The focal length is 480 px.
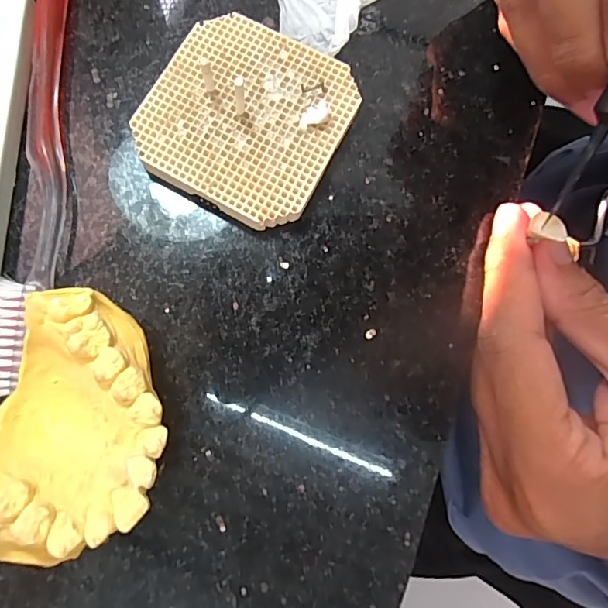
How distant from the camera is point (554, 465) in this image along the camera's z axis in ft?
0.470

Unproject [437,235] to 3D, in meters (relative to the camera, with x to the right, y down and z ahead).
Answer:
(0.045, -0.024, 0.170)

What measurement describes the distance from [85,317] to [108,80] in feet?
0.312

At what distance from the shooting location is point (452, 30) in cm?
18.0

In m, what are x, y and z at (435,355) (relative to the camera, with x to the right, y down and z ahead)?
(0.041, 0.015, 0.164)

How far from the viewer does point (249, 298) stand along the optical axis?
0.160 m

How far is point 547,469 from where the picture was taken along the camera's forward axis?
0.471 ft

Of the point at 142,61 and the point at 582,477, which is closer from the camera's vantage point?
the point at 582,477

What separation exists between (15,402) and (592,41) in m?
0.178

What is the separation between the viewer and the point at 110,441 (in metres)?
0.125

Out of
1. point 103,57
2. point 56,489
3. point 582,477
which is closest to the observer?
point 56,489

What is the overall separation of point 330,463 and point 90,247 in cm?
10.4

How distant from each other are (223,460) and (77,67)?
0.148 m

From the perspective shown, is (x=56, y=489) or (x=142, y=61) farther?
(x=142, y=61)

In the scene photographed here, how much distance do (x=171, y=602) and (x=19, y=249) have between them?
4.65 inches

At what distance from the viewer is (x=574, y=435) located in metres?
0.145

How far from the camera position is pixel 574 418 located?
14.7 centimetres

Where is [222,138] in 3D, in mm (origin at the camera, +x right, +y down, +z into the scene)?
(-27, -56, 155)

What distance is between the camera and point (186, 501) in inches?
5.88

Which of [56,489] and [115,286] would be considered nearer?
[56,489]

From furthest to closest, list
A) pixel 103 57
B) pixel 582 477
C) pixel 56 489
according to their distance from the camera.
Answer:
pixel 103 57
pixel 582 477
pixel 56 489

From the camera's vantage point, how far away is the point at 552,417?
0.146 metres

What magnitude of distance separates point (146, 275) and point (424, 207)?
0.098 metres
